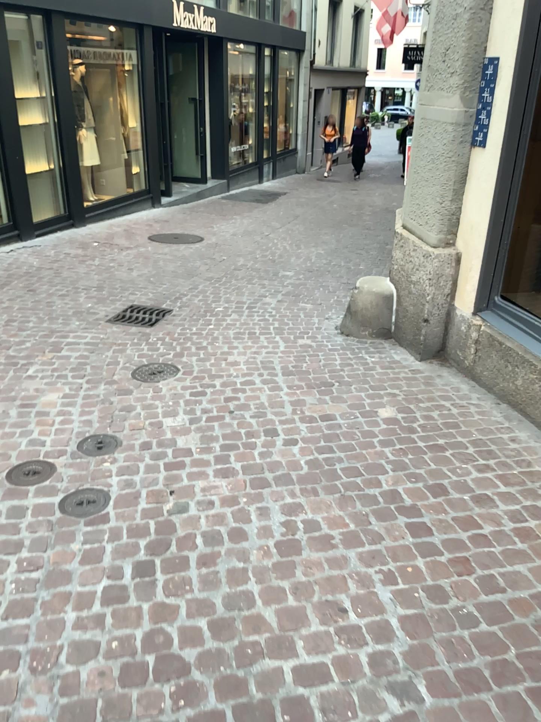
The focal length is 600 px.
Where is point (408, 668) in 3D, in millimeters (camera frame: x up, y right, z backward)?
(-895, 395, -1716)

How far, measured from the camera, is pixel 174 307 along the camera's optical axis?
4.98 meters

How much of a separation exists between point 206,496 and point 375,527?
70 cm

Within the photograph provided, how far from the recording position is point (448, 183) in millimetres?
3572

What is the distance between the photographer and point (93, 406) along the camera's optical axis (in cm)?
328

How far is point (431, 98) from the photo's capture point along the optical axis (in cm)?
359

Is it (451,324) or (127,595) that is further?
(451,324)

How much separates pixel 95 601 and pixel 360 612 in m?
0.85

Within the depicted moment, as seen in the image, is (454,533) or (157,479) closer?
(454,533)

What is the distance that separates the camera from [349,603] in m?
1.94

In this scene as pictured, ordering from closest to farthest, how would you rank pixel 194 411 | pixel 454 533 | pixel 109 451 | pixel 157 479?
pixel 454 533 → pixel 157 479 → pixel 109 451 → pixel 194 411

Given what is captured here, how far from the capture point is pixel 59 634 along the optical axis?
6.02 ft

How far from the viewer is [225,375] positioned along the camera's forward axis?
3.69 meters

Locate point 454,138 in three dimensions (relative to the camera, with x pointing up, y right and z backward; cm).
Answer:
(123, 105, -346)

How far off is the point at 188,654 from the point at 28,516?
3.18 ft

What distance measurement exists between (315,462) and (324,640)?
1017mm

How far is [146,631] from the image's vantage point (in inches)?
72.4

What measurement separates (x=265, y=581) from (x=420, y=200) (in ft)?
8.87

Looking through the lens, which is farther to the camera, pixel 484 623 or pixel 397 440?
pixel 397 440

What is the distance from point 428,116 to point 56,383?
8.95 ft

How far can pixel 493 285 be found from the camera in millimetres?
3451

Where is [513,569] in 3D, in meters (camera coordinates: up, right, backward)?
(-0.74, 0.84, -2.08)

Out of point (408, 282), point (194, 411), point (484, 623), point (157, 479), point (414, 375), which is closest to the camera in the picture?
point (484, 623)
